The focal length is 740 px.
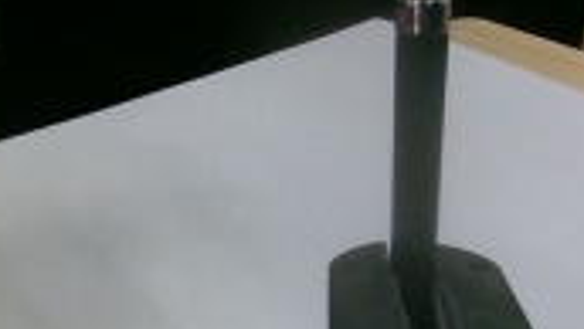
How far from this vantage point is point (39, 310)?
0.352m

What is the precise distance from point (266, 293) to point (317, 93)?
0.735 ft

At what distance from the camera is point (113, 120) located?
1.754 ft

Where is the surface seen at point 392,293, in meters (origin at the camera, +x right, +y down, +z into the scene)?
(0.013, 0.017, 0.093)

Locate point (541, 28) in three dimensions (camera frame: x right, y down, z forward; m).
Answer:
(0.448, -0.242, 1.331)

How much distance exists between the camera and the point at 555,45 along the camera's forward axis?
61.3 centimetres

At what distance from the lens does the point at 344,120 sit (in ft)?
1.596

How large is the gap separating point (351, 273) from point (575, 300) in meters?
0.233

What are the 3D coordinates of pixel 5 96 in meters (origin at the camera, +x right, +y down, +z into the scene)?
(-0.319, -0.073, 0.865)

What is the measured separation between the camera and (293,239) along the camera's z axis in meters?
0.374

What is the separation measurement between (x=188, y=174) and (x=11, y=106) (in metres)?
0.502

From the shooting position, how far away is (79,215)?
16.67 inches

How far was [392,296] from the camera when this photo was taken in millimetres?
92

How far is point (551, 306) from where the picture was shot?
0.993ft

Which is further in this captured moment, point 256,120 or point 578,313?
point 256,120

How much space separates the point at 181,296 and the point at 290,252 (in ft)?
0.188

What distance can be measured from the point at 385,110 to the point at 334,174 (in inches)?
3.40

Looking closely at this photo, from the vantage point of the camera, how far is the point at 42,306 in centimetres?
35.3

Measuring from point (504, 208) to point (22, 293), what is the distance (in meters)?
0.244
